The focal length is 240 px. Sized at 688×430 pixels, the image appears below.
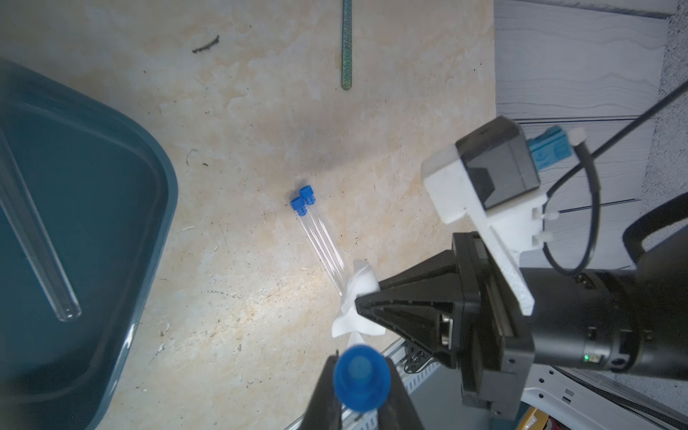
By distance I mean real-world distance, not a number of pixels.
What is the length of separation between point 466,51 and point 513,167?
1.446 feet

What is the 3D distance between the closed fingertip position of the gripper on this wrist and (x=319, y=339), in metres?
0.275

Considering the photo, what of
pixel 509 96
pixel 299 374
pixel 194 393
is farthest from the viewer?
pixel 509 96

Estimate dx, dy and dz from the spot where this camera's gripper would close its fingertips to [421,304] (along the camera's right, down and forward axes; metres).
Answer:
(0.045, -0.004, 0.060)

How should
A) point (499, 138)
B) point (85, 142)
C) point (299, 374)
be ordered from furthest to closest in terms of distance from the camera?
1. point (299, 374)
2. point (85, 142)
3. point (499, 138)

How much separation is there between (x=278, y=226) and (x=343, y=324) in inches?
5.92

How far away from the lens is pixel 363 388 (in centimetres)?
7.3

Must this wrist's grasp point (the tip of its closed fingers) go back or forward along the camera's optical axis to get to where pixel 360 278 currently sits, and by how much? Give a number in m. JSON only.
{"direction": "forward", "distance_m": 0.079}

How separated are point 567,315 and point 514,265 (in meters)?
0.044

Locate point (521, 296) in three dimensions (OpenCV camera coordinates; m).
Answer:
(0.089, 0.034, 0.126)

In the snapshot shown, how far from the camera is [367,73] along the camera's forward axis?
32.7 cm

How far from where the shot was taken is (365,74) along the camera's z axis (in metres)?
0.325

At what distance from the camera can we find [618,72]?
424mm

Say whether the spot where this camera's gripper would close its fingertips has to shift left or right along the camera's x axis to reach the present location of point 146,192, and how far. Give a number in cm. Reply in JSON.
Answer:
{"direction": "left", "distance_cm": 18.6}

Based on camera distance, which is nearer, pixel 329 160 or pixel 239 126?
pixel 239 126

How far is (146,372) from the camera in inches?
9.38

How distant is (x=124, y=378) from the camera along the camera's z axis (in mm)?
229

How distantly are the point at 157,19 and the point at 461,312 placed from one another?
321 mm

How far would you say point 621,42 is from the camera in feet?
1.334

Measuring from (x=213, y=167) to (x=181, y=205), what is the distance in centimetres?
4.6

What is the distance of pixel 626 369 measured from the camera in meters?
0.123

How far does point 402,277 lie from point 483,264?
5.4 cm

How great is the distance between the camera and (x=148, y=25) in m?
0.205

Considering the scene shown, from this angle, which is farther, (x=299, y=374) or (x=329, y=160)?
(x=299, y=374)

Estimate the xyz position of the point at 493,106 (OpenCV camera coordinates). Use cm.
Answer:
(29.4, -23.5, 50.0)

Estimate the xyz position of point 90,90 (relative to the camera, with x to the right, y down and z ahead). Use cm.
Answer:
(-20.8, -10.2, 19.2)

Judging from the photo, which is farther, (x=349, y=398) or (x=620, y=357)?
(x=620, y=357)
